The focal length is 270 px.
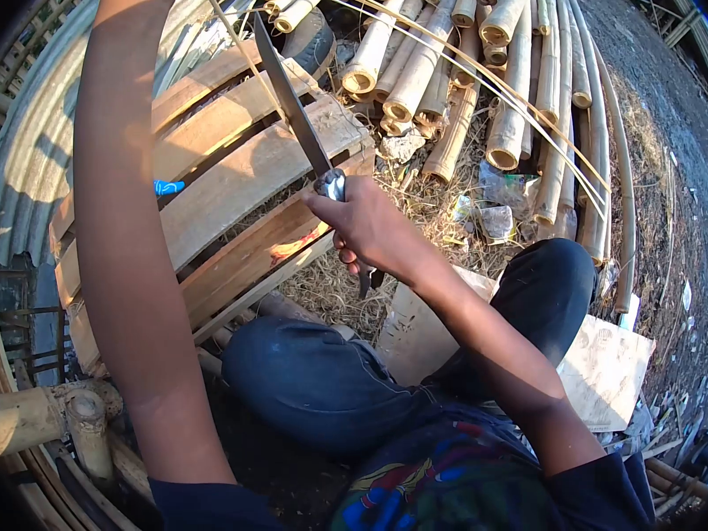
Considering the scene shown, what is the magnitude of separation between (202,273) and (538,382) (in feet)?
1.314

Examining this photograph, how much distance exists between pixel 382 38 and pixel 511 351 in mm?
669

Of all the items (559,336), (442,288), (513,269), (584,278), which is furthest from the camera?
(513,269)

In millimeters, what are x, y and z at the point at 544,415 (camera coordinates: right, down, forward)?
(201, 162, 204)

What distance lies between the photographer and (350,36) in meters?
0.698

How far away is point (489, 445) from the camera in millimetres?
286

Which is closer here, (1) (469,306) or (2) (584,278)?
(1) (469,306)

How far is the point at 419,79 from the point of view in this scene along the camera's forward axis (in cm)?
50.1

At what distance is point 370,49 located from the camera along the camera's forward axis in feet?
1.454

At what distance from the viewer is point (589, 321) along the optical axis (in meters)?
0.625

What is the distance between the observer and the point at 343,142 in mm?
300

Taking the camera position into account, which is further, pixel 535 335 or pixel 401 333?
pixel 401 333

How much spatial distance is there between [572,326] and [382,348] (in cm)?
46.5

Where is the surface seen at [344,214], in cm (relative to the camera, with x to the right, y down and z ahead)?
(-0.8, -4.4, 23.1)

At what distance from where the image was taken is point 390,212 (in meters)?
0.229

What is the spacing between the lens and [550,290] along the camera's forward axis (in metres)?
0.293

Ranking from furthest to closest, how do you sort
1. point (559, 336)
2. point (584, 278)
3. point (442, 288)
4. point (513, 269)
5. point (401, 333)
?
point (401, 333), point (513, 269), point (559, 336), point (584, 278), point (442, 288)

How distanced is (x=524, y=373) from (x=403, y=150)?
0.619 meters

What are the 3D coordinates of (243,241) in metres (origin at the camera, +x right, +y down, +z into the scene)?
(-0.134, -0.028, 0.311)

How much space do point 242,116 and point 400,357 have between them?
633 mm

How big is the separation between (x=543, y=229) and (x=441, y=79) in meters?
0.539

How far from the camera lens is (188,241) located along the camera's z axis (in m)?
0.278

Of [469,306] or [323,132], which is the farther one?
[323,132]
